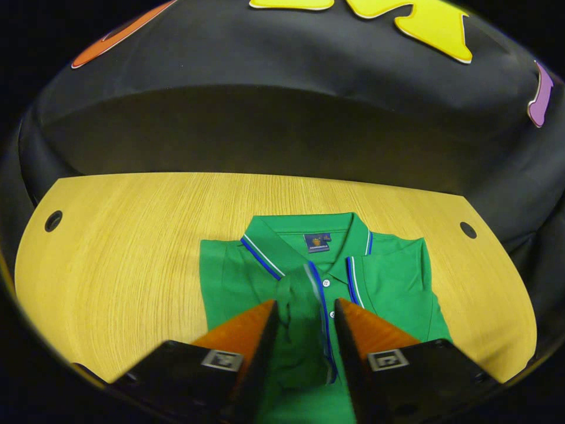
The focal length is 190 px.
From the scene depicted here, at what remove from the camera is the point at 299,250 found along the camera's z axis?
21.4 cm

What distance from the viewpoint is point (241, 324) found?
97 millimetres

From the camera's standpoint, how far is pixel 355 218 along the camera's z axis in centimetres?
23.7

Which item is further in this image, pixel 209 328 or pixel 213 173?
pixel 213 173

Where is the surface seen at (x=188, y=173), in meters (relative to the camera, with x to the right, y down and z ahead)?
(-0.155, -0.070, 0.275)

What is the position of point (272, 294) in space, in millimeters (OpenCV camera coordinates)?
(-12, 93, 172)

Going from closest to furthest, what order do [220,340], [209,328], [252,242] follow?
[220,340] < [209,328] < [252,242]

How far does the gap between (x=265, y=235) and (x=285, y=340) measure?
133 mm

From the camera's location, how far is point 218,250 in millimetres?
205

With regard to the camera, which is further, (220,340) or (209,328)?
(209,328)

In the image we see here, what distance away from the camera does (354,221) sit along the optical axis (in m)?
0.233

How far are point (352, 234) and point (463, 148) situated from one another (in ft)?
0.981

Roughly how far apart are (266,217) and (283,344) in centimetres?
16.9

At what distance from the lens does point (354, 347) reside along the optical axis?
0.226 feet

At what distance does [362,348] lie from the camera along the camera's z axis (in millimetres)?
65

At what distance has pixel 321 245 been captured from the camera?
0.721 ft

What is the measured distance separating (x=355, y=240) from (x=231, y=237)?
0.149 m

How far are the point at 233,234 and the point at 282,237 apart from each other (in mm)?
59

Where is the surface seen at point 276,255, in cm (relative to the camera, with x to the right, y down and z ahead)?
(-0.8, 5.4, 20.3)

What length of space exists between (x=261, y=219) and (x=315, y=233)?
7.2cm

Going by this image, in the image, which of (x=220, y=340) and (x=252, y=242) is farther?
(x=252, y=242)

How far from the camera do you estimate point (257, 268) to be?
0.196 meters

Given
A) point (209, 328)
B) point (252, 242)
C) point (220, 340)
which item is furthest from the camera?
point (252, 242)
